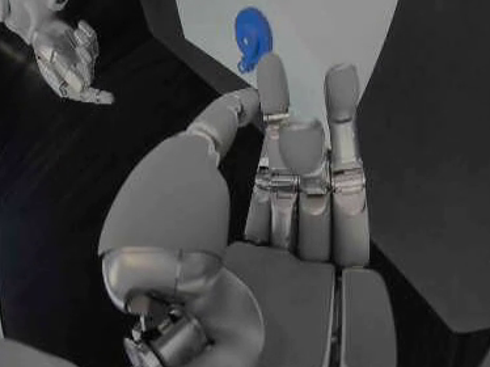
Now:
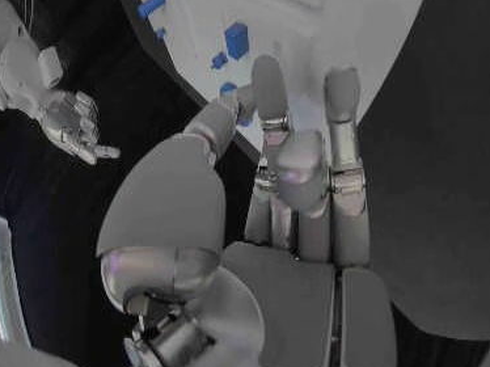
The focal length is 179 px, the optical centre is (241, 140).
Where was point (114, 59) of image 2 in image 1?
[120, 54]
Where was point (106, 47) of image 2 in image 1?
[113, 41]
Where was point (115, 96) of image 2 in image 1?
[117, 87]
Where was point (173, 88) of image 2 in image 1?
[177, 83]
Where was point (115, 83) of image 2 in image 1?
[118, 75]
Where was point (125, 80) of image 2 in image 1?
[128, 73]
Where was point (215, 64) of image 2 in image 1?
out of view
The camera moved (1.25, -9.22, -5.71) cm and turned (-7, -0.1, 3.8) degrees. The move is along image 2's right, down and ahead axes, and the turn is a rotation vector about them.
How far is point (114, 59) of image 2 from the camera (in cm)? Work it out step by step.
Same point in image 1: (120, 54)
Lens distortion: too large to triangulate
Depth ≈ 101.3 cm
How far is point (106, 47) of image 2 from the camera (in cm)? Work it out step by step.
Same point in image 1: (113, 41)
Lens distortion: too large to triangulate
Depth ≈ 97.6 cm
